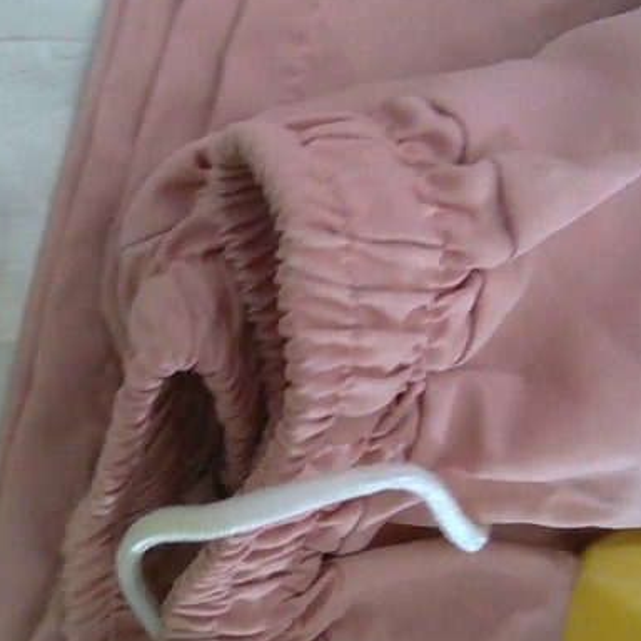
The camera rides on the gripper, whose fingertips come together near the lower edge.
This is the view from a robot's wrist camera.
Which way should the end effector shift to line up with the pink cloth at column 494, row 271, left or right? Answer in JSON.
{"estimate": "right"}
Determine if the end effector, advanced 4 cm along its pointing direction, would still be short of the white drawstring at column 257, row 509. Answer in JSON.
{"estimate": false}
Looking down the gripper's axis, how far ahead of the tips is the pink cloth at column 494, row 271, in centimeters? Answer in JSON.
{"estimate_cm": 6}
